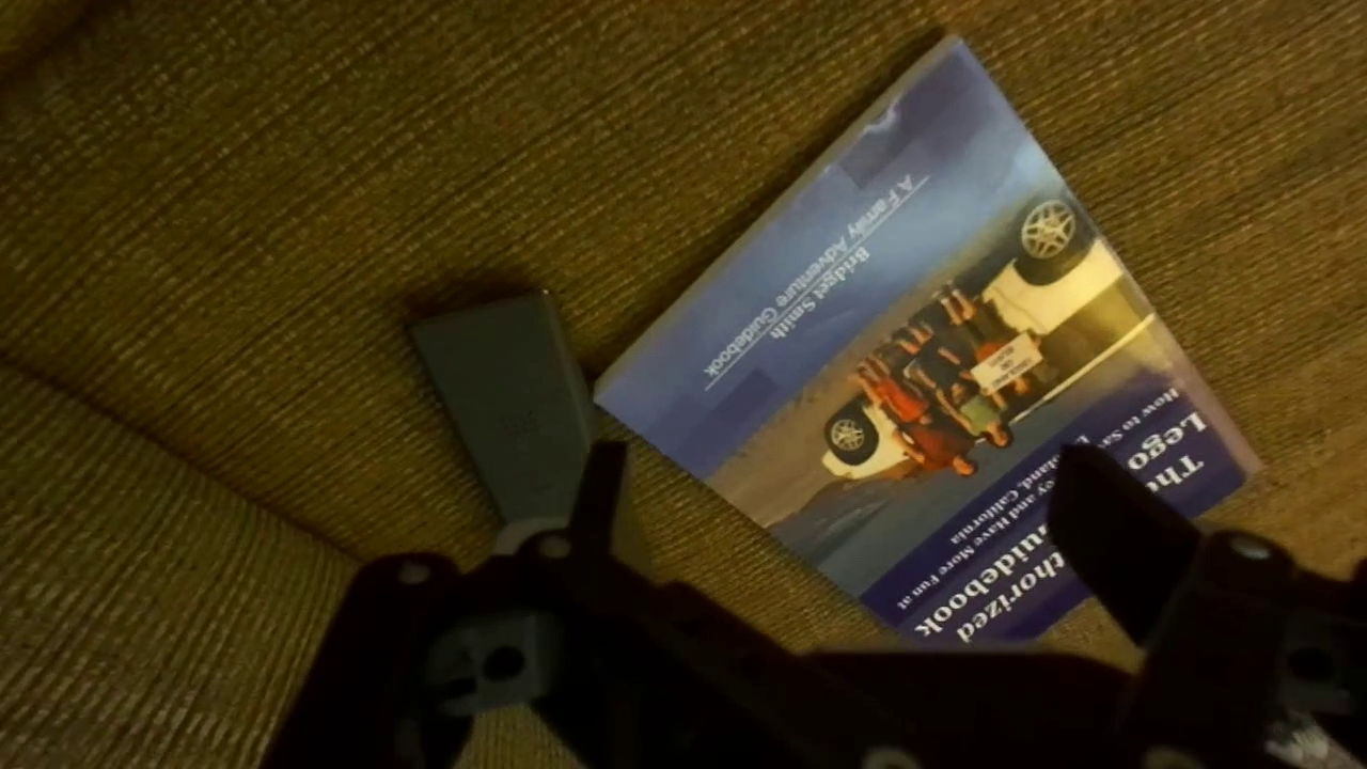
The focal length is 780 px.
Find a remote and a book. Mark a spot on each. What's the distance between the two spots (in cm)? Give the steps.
Remote: at (504, 390), depth ≈ 24.2 cm
Book: at (854, 354), depth ≈ 26.4 cm
Difference across the image ≈ 11.4 cm
Depth difference = 26.4 − 24.2 = 2.2 cm
Distance = √(difference across the image² + depth difference²) = √(11.4² + 2.2²) = 11.6 cm
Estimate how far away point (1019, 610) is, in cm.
33.4
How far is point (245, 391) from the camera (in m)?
0.24
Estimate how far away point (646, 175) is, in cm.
23.2
